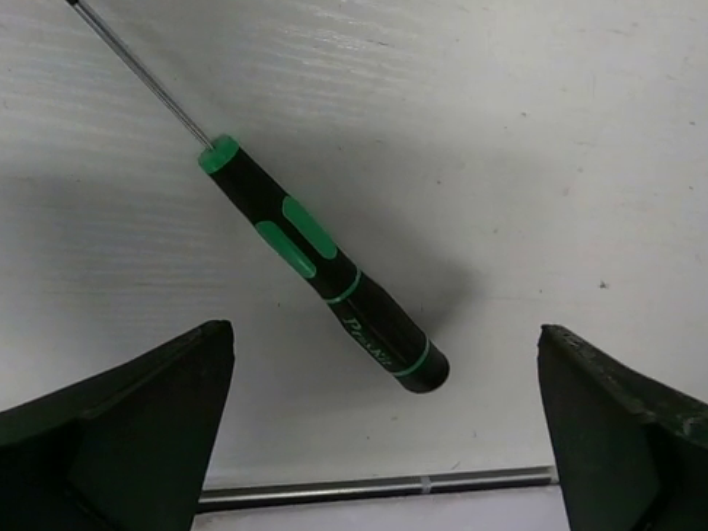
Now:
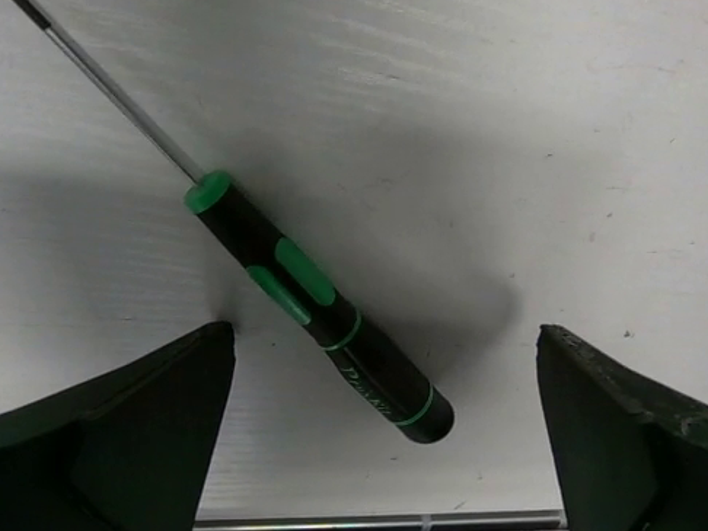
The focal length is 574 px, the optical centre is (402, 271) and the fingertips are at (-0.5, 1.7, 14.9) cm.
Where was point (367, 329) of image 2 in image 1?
[366, 282]
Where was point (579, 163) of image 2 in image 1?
[550, 121]
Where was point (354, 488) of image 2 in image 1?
[356, 448]
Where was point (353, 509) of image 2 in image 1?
[355, 473]
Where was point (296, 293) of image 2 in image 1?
[302, 246]
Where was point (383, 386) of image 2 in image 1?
[384, 336]
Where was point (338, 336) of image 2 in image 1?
[341, 289]
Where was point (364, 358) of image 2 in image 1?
[365, 309]
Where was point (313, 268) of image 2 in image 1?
[316, 225]
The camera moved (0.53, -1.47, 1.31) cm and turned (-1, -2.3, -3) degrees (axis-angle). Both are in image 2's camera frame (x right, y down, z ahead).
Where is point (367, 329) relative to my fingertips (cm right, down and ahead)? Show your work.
In image 1: (366, 282)
Lens distortion: small
Corrected for the turn = (366, 282) rotated by (1, 2.3, 3) degrees = (389, 271)
Parallax in y = 271 - 329 = -58 px
Pixels from centre = 271 - 271 = 0 px
Depth = (focal length * move down - pixels from centre * move ahead) / parallax = (574 * (-1.47) - 0 * 1.31) / (-58) = (-843.78 - 0) / (-58) = -843.78 / (-58) = 14.5 cm
Right of the camera = (x - centre x) * depth / focal length = (367 - 402) * 14.5 / 574 = -0.9 cm
Down from the camera = (y - centre y) * depth / focal length = (329 - 271) * 14.5 / 574 = 1.5 cm
From the fingertips = (right, down, depth) - fingertips = (-0.9, 1.5, 14.5) - (-0.5, 1.7, 14.9) = (-0.4, -0.2, -0.4) cm
Between the fingers? yes
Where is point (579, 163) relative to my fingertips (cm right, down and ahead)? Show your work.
In image 1: (550, 121)
Lens distortion: small
Corrected for the turn = (550, 121) rotated by (1, 2.3, 3) degrees = (584, 117)
Parallax in y = 117 - 163 = -46 px
Pixels from centre = 117 - 271 = -154 px
Depth = (focal length * move down - pixels from centre * move ahead) / parallax = (574 * (-1.47) - (-154) * 1.31) / (-46) = (-843.78 - (-201.74)) / (-46) = -642.04 / (-46) = 14.0 cm
Right of the camera = (x - centre x) * depth / focal length = (579 - 402) * 14.0 / 574 = 4.3 cm
Down from the camera = (y - centre y) * depth / focal length = (163 - 271) * 14.0 / 574 = -2.6 cm
From the fingertips = (right, down, depth) - fingertips = (4.3, -2.6, 14.0) - (-0.5, 1.7, 14.9) = (4.8, -4.3, -0.9) cm
Between the fingers? no
